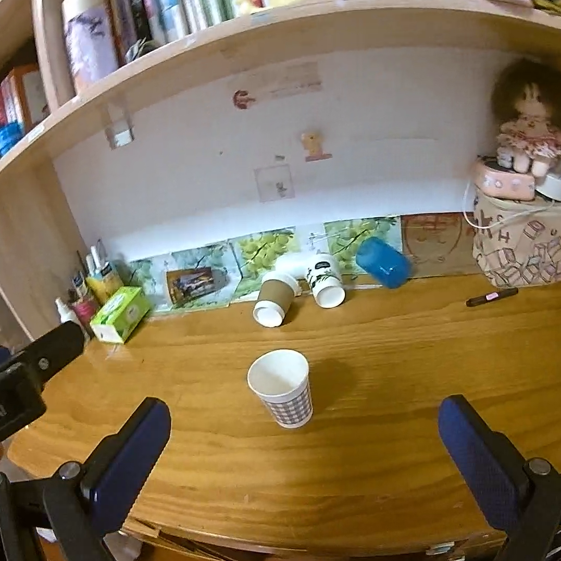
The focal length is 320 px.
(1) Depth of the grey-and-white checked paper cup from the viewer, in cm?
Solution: Approximately 38.4 cm
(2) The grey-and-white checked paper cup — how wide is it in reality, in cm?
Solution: Approximately 6.4 cm
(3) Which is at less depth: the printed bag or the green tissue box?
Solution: The printed bag
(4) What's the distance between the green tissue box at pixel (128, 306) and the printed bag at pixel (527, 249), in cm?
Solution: Approximately 80.1 cm
